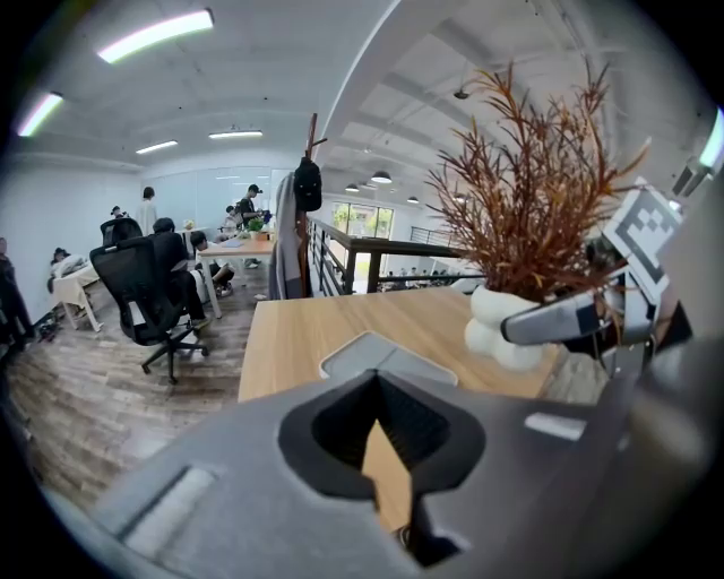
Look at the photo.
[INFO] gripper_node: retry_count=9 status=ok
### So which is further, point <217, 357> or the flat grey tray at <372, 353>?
Point <217, 357>

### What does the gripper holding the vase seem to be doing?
Handling a vase of dried stems

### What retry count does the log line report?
The log line reports a retry count of 9.

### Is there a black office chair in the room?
Yes, on the left.

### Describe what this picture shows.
A fisheye view over a gripper shows a wooden table with a flat grey item and a white vase of reddish-brown stems, with people and desks in a bright office behind.

